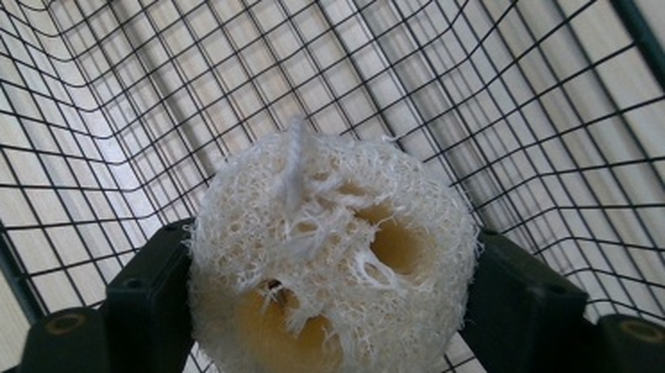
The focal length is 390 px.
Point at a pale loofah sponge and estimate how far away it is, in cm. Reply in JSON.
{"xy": [335, 243], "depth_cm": 6.5}
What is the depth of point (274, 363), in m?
0.070
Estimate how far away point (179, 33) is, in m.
0.166
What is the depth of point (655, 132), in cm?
14.4
